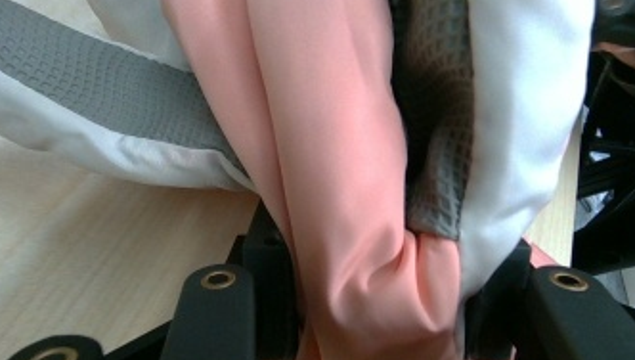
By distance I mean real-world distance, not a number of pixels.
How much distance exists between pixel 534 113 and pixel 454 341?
4.2cm

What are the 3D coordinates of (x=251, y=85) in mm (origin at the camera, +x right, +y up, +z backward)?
(-11, 16, -73)

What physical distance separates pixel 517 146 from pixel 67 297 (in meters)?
0.118

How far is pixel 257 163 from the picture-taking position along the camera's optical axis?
75 millimetres

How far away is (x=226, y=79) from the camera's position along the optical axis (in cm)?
7.3

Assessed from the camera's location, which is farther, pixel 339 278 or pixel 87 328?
pixel 87 328

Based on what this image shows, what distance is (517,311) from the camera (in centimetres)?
7.4

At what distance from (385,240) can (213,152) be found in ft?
0.130

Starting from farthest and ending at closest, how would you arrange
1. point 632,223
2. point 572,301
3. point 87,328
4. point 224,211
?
point 632,223 → point 224,211 → point 87,328 → point 572,301

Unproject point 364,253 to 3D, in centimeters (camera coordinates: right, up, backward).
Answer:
(0.8, -1.2, -6.9)

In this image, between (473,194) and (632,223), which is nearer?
(473,194)

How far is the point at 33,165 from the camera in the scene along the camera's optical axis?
0.120 m

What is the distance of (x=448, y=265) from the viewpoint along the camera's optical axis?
0.069 m

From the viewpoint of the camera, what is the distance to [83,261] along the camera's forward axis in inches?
4.68

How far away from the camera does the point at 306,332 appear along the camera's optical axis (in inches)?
3.20

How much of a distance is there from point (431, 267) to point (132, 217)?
0.319ft

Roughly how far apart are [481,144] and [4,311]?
0.120 metres

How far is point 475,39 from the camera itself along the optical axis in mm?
59

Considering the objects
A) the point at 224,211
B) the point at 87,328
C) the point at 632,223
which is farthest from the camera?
the point at 632,223

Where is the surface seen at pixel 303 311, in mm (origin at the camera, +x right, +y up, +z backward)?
(-3, -26, -80)

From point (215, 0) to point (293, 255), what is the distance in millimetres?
47

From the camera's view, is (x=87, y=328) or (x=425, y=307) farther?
(x=87, y=328)

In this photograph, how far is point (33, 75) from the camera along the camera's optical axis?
75 mm
